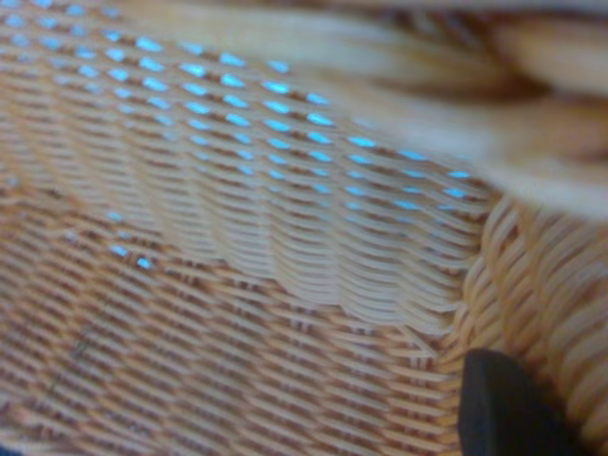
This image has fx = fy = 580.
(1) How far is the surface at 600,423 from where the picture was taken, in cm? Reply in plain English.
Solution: The range from the camera to the surface at 600,423 is 8.5 centimeters.
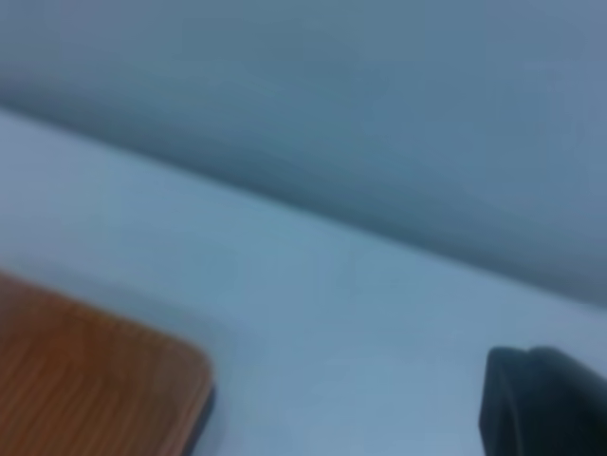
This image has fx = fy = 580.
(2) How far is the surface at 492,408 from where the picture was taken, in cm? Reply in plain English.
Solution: The range from the camera to the surface at 492,408 is 12.0 centimeters.
